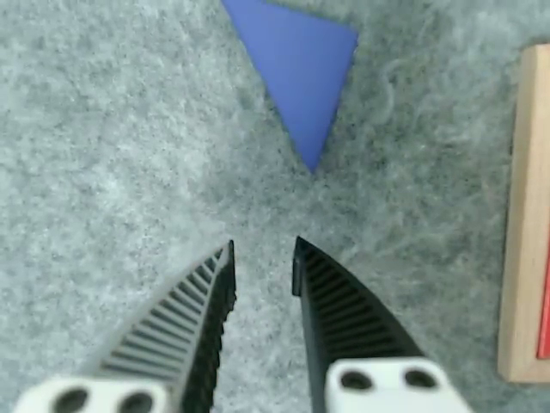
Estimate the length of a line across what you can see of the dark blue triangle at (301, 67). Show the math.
Physical size ≈ 3.1 cm
Edge pixels: (266, 86), (357, 40)
Apparent size = √((357 − 266)² + (86 − 40)²) = 102 px
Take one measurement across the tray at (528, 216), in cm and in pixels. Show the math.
Physical size ≈ 11.5 cm
Edge pixels: (523, 52), (523, 382)
Apparent size = 382 − 52 = 330 px
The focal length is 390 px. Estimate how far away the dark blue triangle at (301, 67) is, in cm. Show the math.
Depth = focal length × physical size ÷ apparent size = 390 × 3.1 ÷ 102 = 11.9 cm
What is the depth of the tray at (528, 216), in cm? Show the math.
Depth = focal length × physical size ÷ apparent size = 390 × 11.5 ÷ 330 = 13.6 cm
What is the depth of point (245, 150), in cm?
13.4
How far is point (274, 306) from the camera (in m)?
0.14
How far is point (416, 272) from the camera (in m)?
0.14
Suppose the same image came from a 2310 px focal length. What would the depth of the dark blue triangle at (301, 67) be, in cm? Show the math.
Depth = focal length × physical size ÷ apparent size = 2310 × 3.1 ÷ 102 = 70.2 cm
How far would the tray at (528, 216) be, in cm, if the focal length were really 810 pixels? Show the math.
Depth = focal length × physical size ÷ apparent size = 810 × 11.5 ÷ 330 = 28.2 cm
